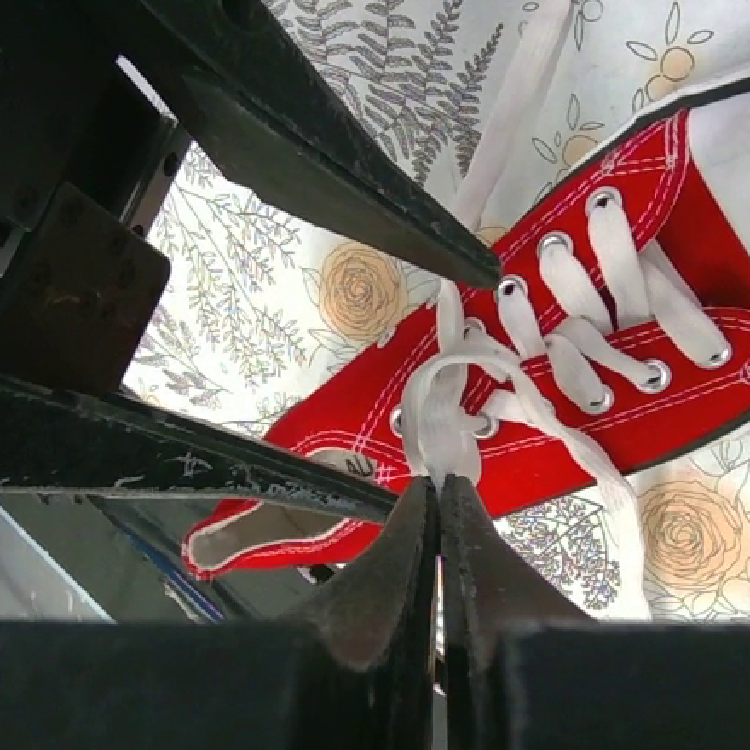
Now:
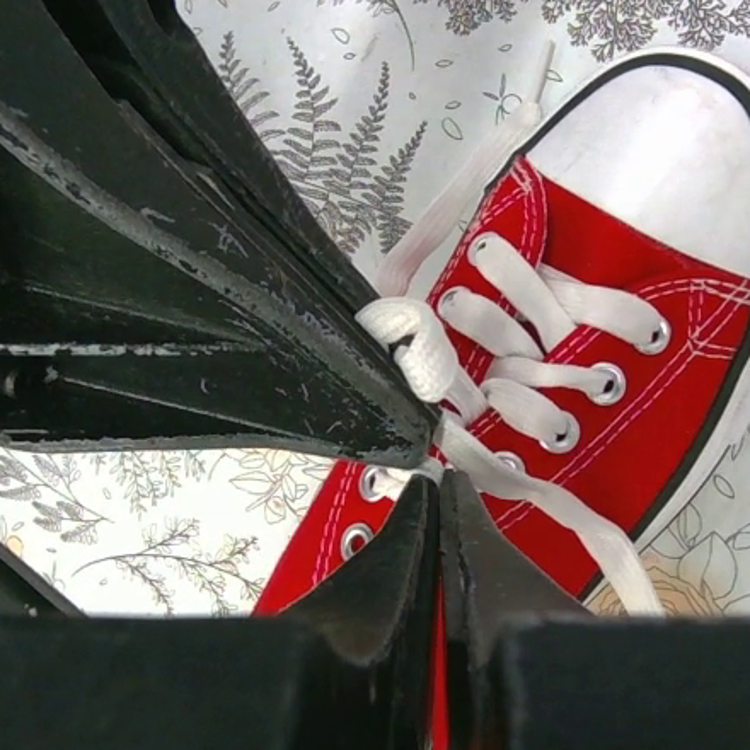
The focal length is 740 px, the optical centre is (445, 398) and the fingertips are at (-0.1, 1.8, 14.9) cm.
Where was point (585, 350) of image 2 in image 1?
[647, 344]
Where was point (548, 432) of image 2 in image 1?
[585, 396]
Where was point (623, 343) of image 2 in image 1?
[682, 353]
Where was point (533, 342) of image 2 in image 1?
[607, 316]
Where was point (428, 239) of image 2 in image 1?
[506, 158]
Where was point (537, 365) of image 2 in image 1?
[601, 340]
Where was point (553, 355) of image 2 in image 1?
[618, 336]
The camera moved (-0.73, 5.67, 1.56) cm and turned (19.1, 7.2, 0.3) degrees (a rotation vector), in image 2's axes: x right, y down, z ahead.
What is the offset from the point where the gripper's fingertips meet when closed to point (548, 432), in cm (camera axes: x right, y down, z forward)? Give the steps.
Same point in image 1: (585, 396)
Lens distortion: small
Corrected for the turn = (585, 396) rotated by (-19.1, -7.2, -0.3) degrees = (495, 650)
Shift in y = 650 - 432 = 218 px
Pixels from centre = 650 - 398 = 252 px
Depth = (focal length * move down - pixels from centre * move ahead) / shift = (740 * 5.67 - 252 * 1.56) / 218 = (4195.8 - 393.12) / 218 = 3802.68 / 218 = 17.4 cm
Right of the camera = (x - centre x) * depth / focal length = (548 - 445) * 17.4 / 740 = 2.4 cm
Down from the camera = (y - centre y) * depth / focal length = (432 - 398) * 17.4 / 740 = 0.8 cm
From the fingertips = (right, down, depth) - fingertips = (2.4, 0.8, 17.4) - (-0.1, 1.8, 14.9) = (2.5, -1.0, 2.5) cm
Would the fingertips close on that exact spot? no
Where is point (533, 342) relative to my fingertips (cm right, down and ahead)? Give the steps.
Same point in image 1: (607, 316)
Lens distortion: small
Corrected for the turn = (607, 316) rotated by (-19.1, -7.2, -0.3) degrees = (513, 565)
Shift in y = 565 - 342 = 223 px
Pixels from centre = 565 - 398 = 167 px
Depth = (focal length * move down - pixels from centre * move ahead) / shift = (740 * 5.67 - 167 * 1.56) / 223 = (4195.8 - 260.52) / 223 = 3935.28 / 223 = 17.6 cm
Right of the camera = (x - centre x) * depth / focal length = (533 - 445) * 17.6 / 740 = 2.1 cm
Down from the camera = (y - centre y) * depth / focal length = (342 - 398) * 17.6 / 740 = -1.3 cm
From the fingertips = (right, down, depth) - fingertips = (2.1, -1.3, 17.6) - (-0.1, 1.8, 14.9) = (2.2, -3.1, 2.7) cm
Would the fingertips close on that exact spot? no
